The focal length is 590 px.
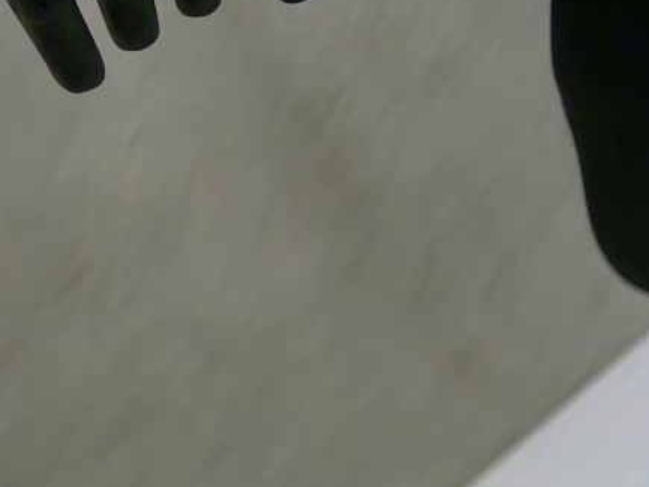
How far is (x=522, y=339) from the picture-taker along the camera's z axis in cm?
65.4

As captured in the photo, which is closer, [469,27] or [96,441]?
[96,441]

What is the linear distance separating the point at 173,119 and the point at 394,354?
1.089ft

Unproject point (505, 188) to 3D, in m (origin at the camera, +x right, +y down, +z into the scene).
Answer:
(0.204, -0.063, 0.665)

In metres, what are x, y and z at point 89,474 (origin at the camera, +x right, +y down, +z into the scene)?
(-0.218, 0.213, 0.543)

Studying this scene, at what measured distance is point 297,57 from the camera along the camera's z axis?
0.621 meters

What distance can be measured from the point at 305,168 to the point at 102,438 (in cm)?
32.7

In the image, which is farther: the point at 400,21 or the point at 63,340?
the point at 400,21

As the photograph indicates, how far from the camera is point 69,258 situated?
0.554 metres

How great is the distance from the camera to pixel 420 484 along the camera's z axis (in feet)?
2.017

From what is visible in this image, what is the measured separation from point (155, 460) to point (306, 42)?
0.450 meters

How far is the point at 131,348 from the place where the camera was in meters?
0.560

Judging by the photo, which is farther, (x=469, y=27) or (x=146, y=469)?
(x=469, y=27)

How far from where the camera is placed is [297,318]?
23.59 inches

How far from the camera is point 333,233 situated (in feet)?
2.018

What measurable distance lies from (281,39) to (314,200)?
6.92 inches

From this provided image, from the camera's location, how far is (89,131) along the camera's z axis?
0.567 meters

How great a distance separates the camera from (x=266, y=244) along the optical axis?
23.53 inches

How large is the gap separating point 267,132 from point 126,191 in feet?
0.504

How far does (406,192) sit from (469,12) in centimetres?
22.9

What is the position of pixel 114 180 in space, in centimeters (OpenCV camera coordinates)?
(-20.5, -6.2, 56.9)
